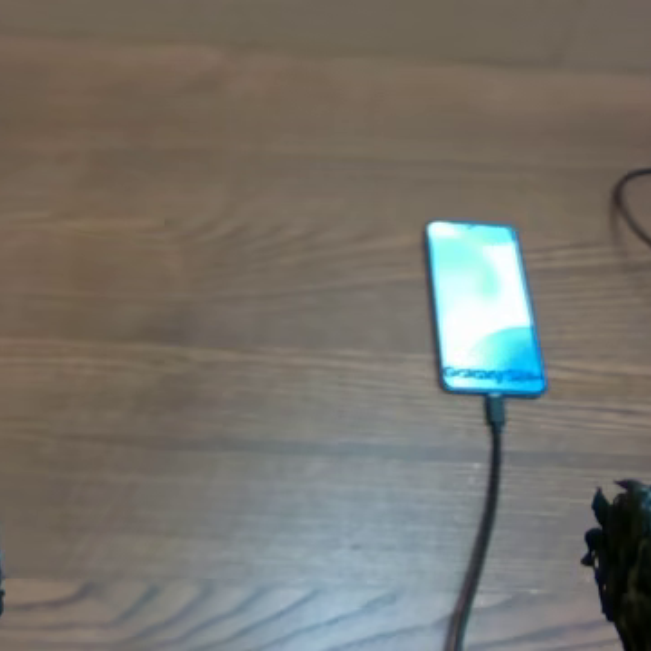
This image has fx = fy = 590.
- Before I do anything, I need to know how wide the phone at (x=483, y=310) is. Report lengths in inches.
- Around 3.1in, I'd say.
